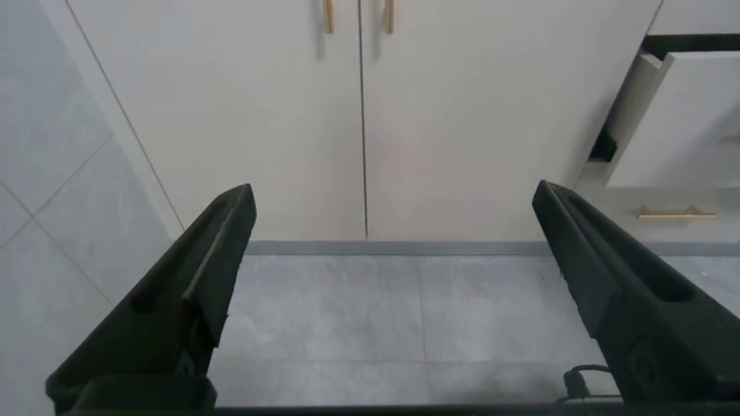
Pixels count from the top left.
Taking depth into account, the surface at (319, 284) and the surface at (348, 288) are 7.4 cm apart.
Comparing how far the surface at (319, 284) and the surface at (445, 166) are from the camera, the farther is the surface at (319, 284).
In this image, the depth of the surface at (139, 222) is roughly 73.2 cm.
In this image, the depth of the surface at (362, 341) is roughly 83.8 cm.
